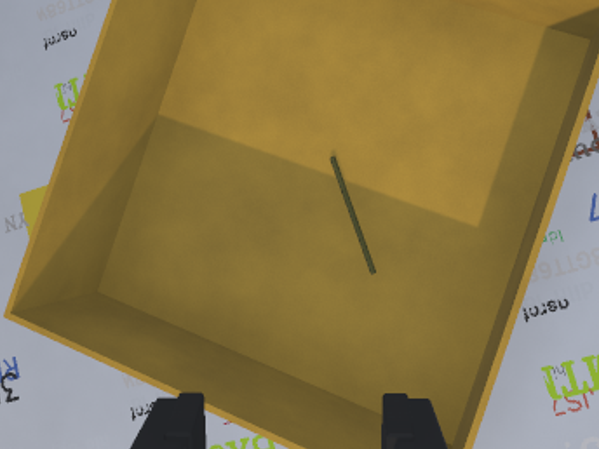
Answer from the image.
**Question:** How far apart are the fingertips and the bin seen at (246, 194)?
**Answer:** roughly 25.6 centimetres

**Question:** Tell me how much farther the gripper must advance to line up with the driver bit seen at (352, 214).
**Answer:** roughly 23.3 centimetres

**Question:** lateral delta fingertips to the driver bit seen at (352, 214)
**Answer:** right 1.9 centimetres

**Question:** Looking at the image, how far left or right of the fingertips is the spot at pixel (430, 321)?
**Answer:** right 6.0 centimetres

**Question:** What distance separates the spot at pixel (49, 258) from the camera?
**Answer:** roughly 36.0 centimetres

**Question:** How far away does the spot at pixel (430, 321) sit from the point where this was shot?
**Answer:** roughly 37.5 centimetres

